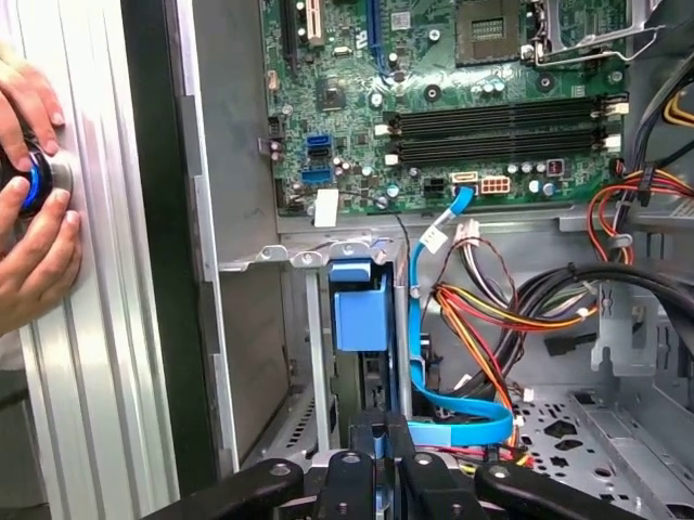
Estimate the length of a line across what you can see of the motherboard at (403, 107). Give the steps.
Physical span ~ 24.0 cm
Edge pixels: (269, 107), (627, 107)
Apparent span = 627 - 269 = 358 px
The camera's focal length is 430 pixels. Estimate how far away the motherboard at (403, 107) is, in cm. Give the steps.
Depth = focal length * physical span / apparent span = 430 * 24.0 / 358 = 28.8 cm
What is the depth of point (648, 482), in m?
0.226
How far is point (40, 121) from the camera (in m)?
0.351
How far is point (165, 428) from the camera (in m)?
0.395
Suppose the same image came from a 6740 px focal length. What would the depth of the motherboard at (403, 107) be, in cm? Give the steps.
Depth = focal length * physical span / apparent span = 6740 * 24.0 / 358 = 451.8 cm
